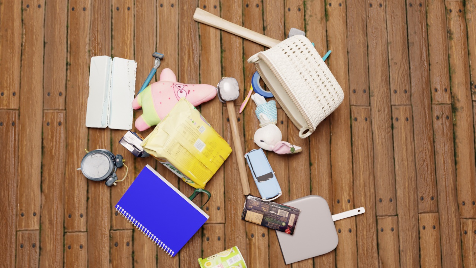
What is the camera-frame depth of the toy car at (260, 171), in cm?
92.9
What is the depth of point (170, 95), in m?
0.874
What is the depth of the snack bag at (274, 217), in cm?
94.6
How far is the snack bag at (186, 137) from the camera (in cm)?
86.9
